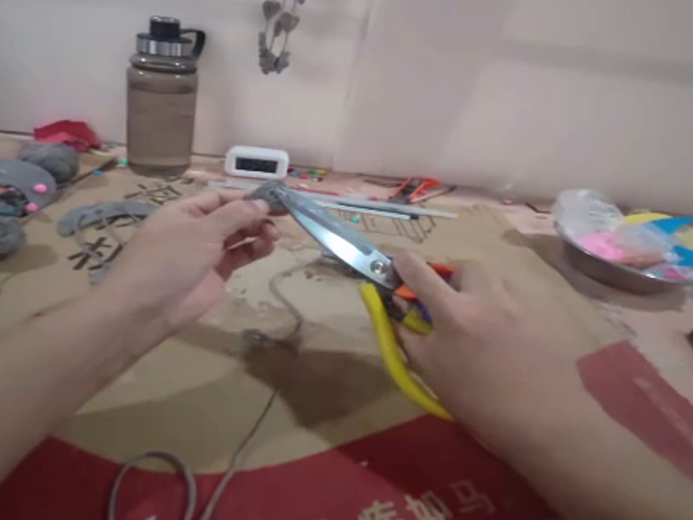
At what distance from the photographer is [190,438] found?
0.287m

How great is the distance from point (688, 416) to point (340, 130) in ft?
1.720

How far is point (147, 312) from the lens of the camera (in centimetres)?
24.9

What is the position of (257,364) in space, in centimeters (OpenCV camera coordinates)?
(-6.2, 8.9, 34.7)

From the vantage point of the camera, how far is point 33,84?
1.976 ft

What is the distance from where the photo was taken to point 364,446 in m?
0.310

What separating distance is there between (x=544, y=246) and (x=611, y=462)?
391 mm

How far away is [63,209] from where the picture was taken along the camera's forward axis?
47.2cm

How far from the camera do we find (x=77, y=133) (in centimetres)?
63.7

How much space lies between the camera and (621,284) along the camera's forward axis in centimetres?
57.9

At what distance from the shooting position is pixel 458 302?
0.898 ft

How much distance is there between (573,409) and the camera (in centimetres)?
27.1

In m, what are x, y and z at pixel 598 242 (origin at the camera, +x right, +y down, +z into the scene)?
(0.270, -0.031, 0.560)

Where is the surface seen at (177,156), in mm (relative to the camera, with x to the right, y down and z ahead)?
(-229, -185, 617)

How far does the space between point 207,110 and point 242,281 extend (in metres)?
0.379
